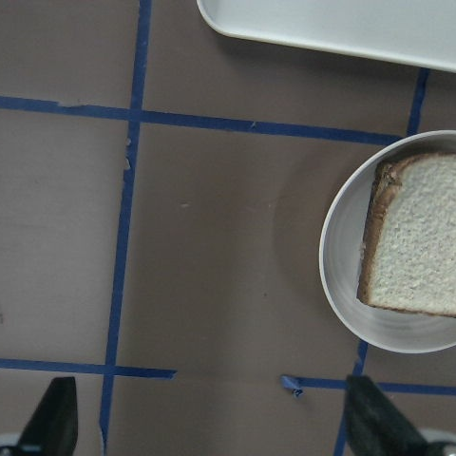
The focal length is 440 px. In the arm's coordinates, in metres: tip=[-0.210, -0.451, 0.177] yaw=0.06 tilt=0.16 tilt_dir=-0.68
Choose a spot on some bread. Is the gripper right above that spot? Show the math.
Bread: at (418, 254)
Going straight down, the gripper lands at: (156, 236)
Error right in the picture ≈ 0.218 m
Error up in the picture ≈ -0.015 m
Picture right, in the arm's axes = (cos(yaw), sin(yaw)) = (cos(0.06), sin(0.06)) = (0.998, 0.060)
Picture up, in the arm's axes = (-sin(yaw), cos(yaw)) = (-0.060, 0.998)
Move = error right × picture right + error up × picture up = 0.218 × (0.998, 0.060) + (-0.015) × (-0.060, 0.998) = (0.218, -0.002) m
Goal = tip + move = (-0.210, -0.451) + (0.218, -0.002) = (0.008, -0.453) m
Length of the move = √(0.218² + (-0.002)²) = 0.218 m
Lined up (within 0.02 m)? 0.218 ≥ 0.02, so no
